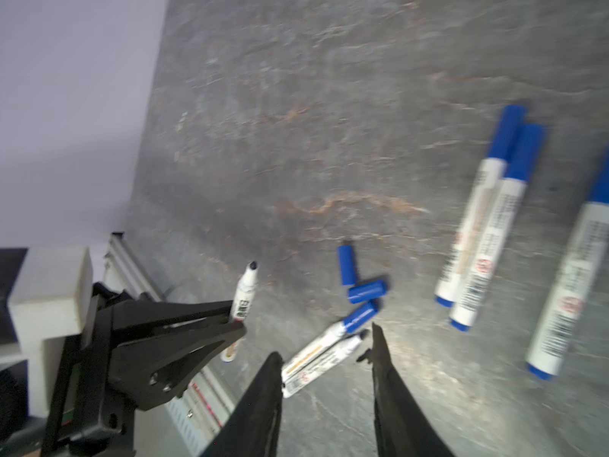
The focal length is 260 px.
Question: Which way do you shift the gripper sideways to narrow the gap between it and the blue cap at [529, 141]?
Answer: right

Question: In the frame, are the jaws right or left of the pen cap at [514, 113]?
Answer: left

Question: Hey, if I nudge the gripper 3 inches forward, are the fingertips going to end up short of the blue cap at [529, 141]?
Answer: yes

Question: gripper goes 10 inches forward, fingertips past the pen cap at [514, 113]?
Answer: yes

